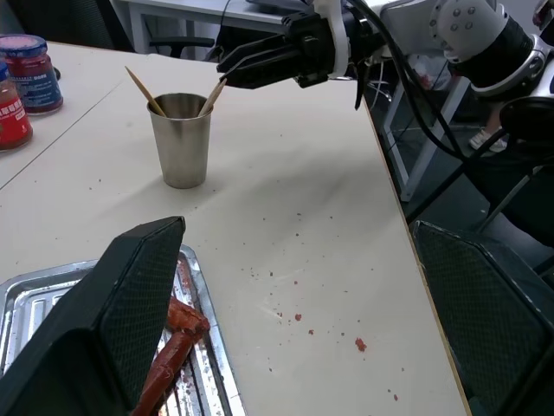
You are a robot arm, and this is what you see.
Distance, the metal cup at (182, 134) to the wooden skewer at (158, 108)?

0.04 meters

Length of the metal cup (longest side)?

0.10 meters

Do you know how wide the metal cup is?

0.05 meters

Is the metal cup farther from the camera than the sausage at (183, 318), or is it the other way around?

the metal cup

